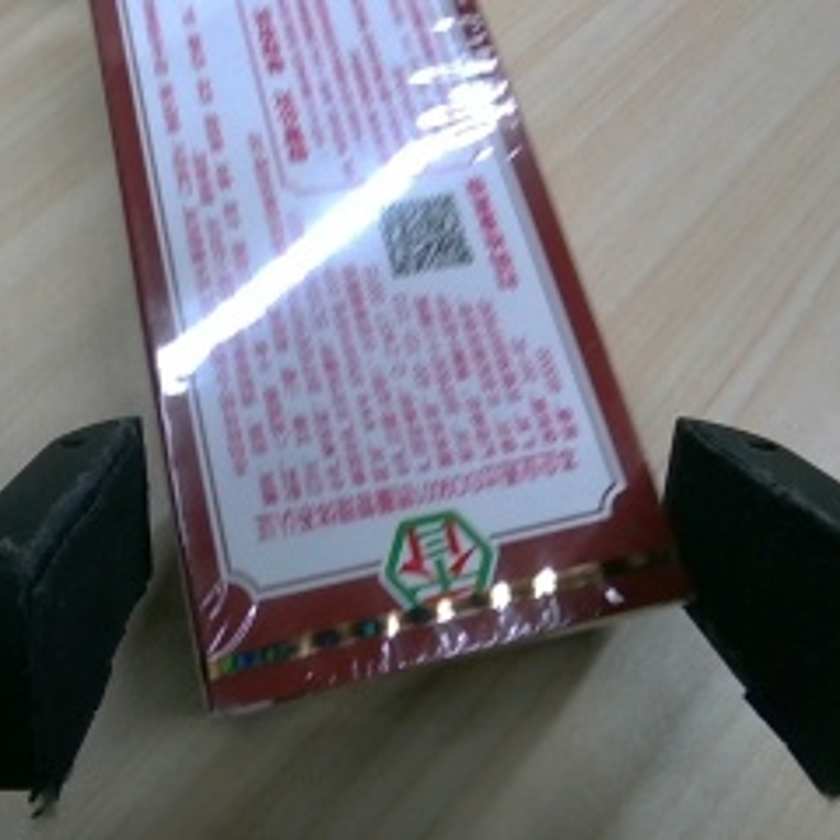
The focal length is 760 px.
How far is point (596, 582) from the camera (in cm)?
9.4
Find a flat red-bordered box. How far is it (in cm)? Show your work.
Position in the image: (369, 330)
Opposite edges: (147, 359), (577, 281)
Apparent size = √((577 - 147)² + (359 - 281)²) = 437 px
True size ≈ 5.8 cm
Distance = focal length × true size / apparent size = 760 × 5.8 / 437 = 10.1 cm
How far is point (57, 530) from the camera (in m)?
0.069
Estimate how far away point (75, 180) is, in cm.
13.3
